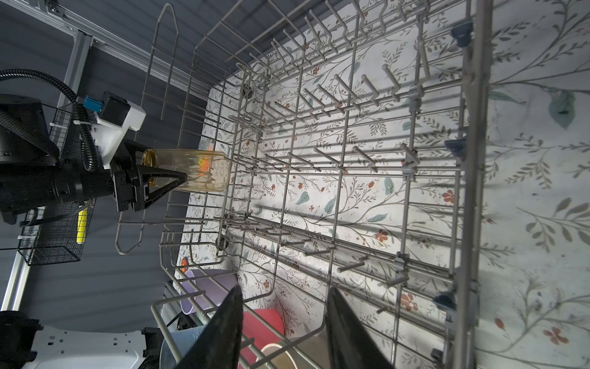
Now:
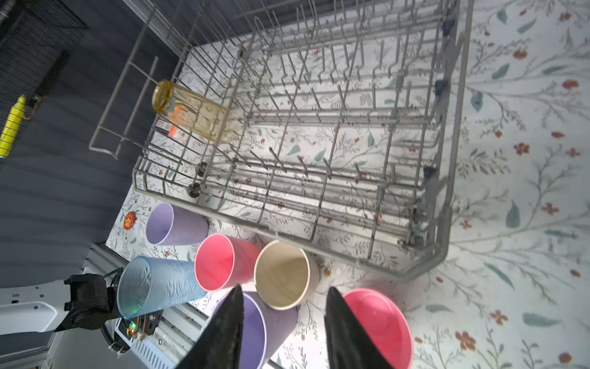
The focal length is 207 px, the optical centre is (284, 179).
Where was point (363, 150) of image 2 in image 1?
[379, 200]
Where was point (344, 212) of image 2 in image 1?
[363, 284]
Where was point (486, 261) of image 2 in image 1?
out of view
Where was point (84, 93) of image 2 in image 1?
hidden
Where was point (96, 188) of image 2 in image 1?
[158, 237]
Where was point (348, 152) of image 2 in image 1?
[362, 202]
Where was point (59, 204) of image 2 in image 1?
[134, 257]
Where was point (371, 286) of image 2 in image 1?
out of view
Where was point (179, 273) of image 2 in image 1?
hidden
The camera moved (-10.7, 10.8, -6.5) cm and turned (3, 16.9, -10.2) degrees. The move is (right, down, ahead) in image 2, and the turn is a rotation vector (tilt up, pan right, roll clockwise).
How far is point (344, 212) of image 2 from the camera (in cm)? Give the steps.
Match in image 1: (363, 284)
Lens distortion: small, but non-square pixels can throw off triangulation
Depth ≈ 36.0 cm
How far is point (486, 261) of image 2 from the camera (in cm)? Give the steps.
Match in image 1: out of view, so can't triangulate
Depth ≈ 26.5 cm
